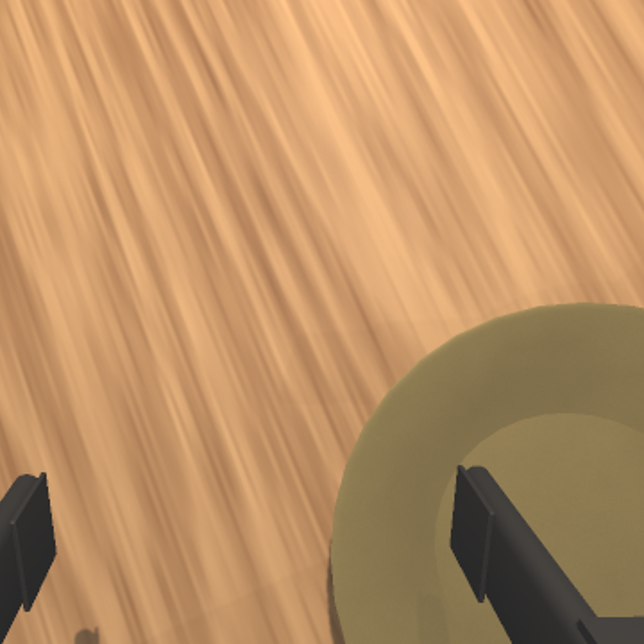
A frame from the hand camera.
Q: If I wanted my jaws lined up with the plate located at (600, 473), how far would I slide sideways?
A. right 11.9 cm
B. left 11.9 cm
A: A
Q: I need to point straight at point (36, 287). How much left/right, how much up/down?
A. right 8.8 cm / up 3.0 cm
B. right 8.8 cm / down 3.0 cm
C. left 8.8 cm / down 3.0 cm
D. left 8.8 cm / up 3.0 cm
A: D
Q: Point (104, 59) — left of the gripper or not?
A. Yes
B. No
A: A
Q: Advance the TCP 3 cm along its approach direction: would it remain short of the plate?
A. Yes
B. No
A: A
